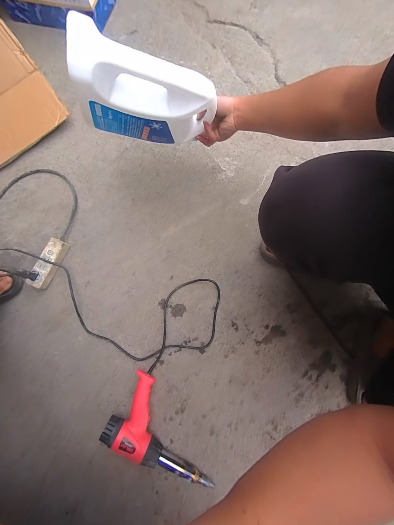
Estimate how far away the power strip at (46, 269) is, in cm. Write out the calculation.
Edge pixels: (60, 239), (33, 287)
Real span ≈ 16.7 cm
Apparent span = sqrt((60 - 33)^2 + (287 - 239)^2) = 55 px
Focal length ≈ 210 px
Distance from the camera = focal length * real span / apparent span = 210 * 16.7 / 55 = 63.8 cm
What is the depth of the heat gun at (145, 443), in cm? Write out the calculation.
Edge pixels: (105, 425), (214, 487)
Real span ≈ 30.8 cm
Apparent span = sqrt((214 - 105)^2 + (487 - 425)^2) = 125 px
Distance from the camera = focal length * real span / apparent span = 210 * 30.8 / 125 = 51.7 cm
